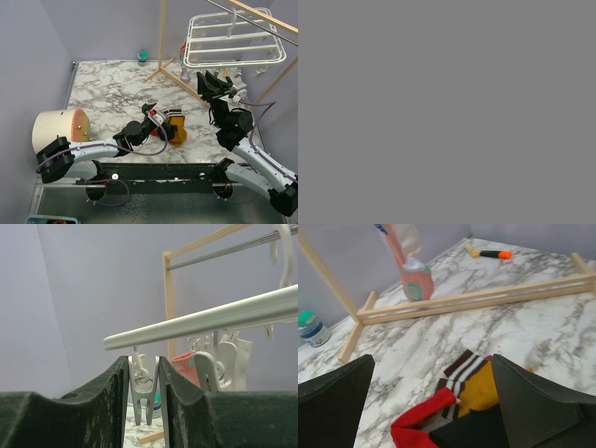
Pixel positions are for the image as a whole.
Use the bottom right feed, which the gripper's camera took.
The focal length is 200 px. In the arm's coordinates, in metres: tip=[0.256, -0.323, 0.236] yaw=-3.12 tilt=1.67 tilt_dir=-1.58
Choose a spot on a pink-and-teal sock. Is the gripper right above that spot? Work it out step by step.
Pink-and-teal sock: pixel (414, 280)
Where the gripper would land: (464, 433)
Error right in the image ≈ -0.071 m
Error up in the image ≈ 0.291 m
Image right, in the arm's axes = (cos(yaw), sin(yaw)) = (cos(-3.12), sin(-3.12)) = (-1.000, -0.022)
Image up, in the arm's axes = (-sin(yaw), cos(yaw)) = (0.022, -1.000)
Move = error right · image right + error up · image up = -0.071 · (-1.000, -0.022) + 0.291 · (0.022, -1.000) = (0.077, -0.289) m
Target = tip + move = (0.256, -0.323) + (0.077, -0.289) = (0.333, -0.612) m
Length of the move = √(0.077² + (-0.289)²) = 0.299 m
Lined up (within 0.02 m)? 0.299 ≥ 0.02, so no
